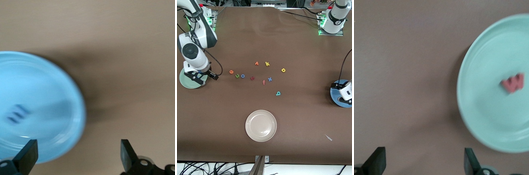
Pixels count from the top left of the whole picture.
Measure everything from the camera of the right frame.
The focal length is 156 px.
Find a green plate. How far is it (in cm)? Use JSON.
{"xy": [487, 116], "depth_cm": 24.2}
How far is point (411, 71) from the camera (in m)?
0.23
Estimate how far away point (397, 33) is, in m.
0.22
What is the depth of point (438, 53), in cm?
22.6
